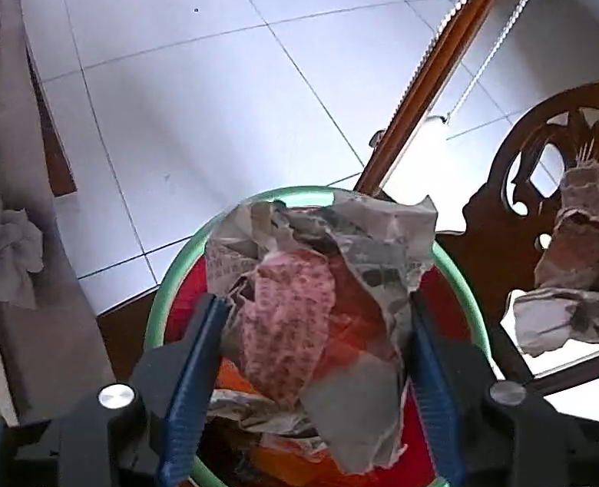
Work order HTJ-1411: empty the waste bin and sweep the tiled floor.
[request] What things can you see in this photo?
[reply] A green-rimmed bin holding crumpled paper, two gripper fingers, a carved wooden chair, a bead chain and a tiled floor.
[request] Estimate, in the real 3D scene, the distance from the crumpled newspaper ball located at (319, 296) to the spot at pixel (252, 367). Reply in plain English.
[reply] The real-world distance between the crumpled newspaper ball located at (319, 296) and the spot at pixel (252, 367) is approximately 20 millimeters.
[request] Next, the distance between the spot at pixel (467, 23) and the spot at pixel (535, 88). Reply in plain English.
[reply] The vector from the spot at pixel (467, 23) to the spot at pixel (535, 88) has a length of 1400 millimeters.
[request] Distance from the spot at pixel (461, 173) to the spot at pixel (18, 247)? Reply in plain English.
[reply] The 3D distance between the spot at pixel (18, 247) and the spot at pixel (461, 173) comes to 1245 millimeters.
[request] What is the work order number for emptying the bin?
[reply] HTJ-1411
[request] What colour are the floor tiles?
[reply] White
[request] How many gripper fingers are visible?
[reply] Two
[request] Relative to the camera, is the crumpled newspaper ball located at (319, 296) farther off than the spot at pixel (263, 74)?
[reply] no
